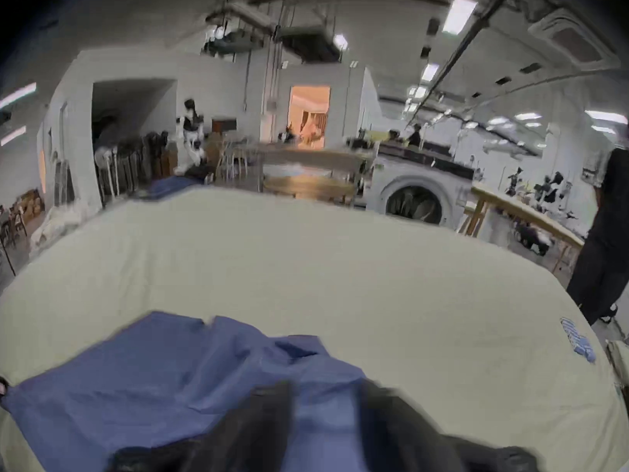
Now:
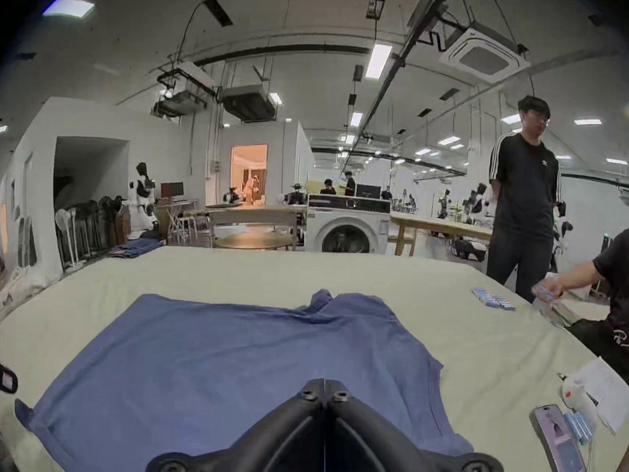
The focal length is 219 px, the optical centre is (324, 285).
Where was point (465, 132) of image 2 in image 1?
[544, 112]
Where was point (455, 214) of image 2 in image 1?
[524, 195]
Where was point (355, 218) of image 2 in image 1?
[429, 180]
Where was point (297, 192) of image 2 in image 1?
[361, 138]
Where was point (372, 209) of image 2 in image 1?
[451, 174]
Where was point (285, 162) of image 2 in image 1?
[348, 107]
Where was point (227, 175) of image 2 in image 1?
[285, 114]
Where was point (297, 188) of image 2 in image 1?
[361, 133]
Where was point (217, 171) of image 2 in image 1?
[274, 109]
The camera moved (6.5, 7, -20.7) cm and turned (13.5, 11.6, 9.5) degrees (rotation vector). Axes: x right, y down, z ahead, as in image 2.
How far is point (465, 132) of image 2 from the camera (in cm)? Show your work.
Same point in image 1: (544, 112)
Lens distortion: too large to triangulate
Depth by eye ≈ 504.3 cm
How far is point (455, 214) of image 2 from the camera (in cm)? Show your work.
Same point in image 1: (524, 195)
Lens distortion: too large to triangulate
Depth by eye ≈ 561.2 cm
